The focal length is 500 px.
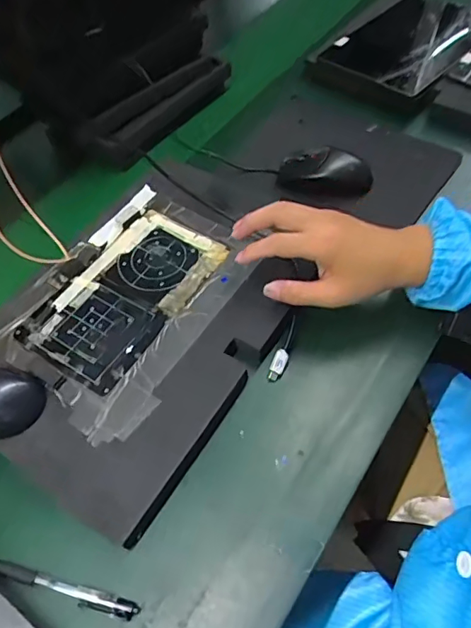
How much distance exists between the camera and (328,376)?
0.486 meters

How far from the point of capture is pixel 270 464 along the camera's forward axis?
444 mm

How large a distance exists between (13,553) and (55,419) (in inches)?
4.35

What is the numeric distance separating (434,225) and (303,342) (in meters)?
0.162

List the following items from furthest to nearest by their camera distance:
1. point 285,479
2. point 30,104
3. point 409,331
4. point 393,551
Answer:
point 30,104, point 393,551, point 409,331, point 285,479

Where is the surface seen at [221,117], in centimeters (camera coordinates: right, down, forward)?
(-2.0, -28.4, 73.1)

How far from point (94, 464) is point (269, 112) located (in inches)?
18.73

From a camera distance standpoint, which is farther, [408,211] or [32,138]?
[32,138]

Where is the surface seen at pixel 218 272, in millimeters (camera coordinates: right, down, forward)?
(-18, -44, 537)

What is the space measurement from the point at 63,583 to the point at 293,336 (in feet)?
0.949

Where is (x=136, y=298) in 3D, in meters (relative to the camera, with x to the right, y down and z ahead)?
(-0.103, -0.016, 0.525)

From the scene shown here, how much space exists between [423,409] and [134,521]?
394mm

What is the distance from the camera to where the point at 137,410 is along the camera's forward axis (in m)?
0.452

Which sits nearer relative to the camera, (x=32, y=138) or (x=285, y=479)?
(x=285, y=479)

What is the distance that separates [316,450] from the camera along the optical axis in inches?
17.75

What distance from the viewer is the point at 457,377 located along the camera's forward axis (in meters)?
0.642

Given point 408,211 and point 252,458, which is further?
point 408,211

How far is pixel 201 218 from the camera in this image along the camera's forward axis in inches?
22.60

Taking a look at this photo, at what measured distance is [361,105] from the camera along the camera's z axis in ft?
2.292

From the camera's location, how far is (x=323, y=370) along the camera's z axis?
1.600 ft

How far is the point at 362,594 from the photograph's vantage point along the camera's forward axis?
1.693 ft

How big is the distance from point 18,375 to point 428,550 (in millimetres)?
407

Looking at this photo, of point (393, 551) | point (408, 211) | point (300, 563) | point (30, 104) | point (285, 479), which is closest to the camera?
point (300, 563)
